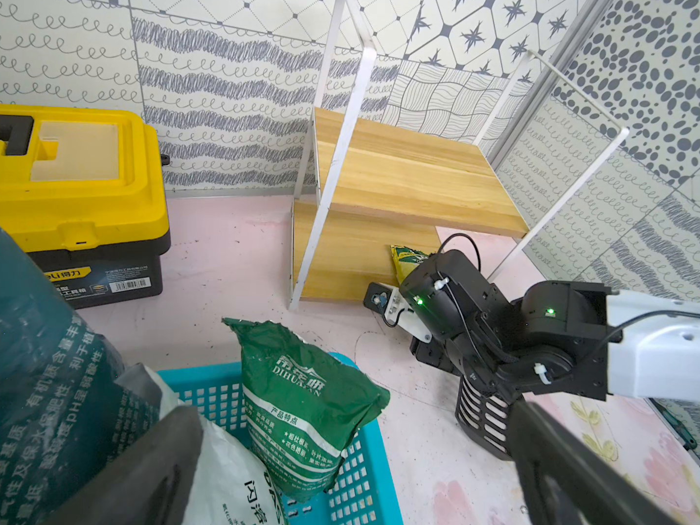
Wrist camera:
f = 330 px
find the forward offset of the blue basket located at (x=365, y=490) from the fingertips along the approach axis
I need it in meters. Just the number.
0.112
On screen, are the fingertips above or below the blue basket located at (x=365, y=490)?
above
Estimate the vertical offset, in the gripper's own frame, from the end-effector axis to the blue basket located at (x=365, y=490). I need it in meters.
down: 0.248
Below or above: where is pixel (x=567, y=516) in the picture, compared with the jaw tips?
below
